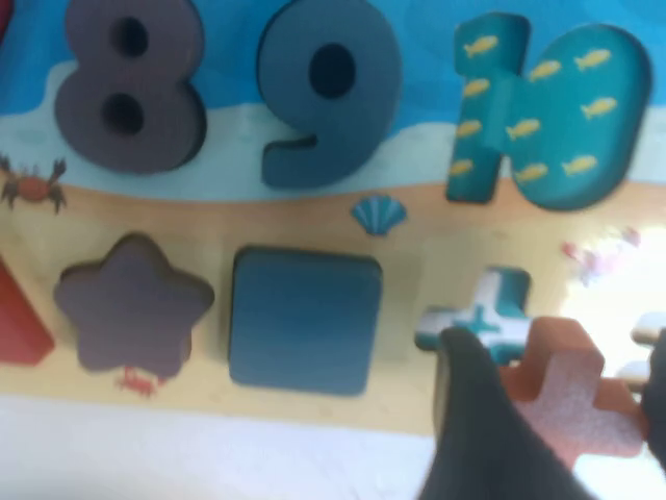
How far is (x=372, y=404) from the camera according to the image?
158mm

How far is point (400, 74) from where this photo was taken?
12.4 centimetres

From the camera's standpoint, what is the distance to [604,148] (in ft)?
0.443

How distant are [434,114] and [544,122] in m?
0.024

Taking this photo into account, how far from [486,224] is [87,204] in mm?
89

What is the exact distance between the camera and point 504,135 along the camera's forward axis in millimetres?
135

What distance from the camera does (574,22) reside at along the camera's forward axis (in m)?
0.125

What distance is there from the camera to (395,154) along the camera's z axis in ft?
0.442

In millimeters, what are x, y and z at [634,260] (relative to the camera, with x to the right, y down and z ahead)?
(69, 1, 142)

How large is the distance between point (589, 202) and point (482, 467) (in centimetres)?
8.5

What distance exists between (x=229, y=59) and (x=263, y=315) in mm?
56

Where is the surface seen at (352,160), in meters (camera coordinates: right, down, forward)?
(0.006, -0.020, 0.130)

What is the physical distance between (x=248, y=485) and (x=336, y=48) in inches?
4.57

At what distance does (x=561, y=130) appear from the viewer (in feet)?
0.442

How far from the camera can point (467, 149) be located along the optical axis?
0.444 ft

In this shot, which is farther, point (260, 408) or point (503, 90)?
point (260, 408)

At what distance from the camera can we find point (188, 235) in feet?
0.468

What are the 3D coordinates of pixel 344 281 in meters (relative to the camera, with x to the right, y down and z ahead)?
(0.005, 0.005, 0.140)

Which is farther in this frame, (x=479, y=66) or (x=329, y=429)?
(x=329, y=429)

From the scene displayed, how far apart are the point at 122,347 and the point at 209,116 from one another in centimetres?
5.7
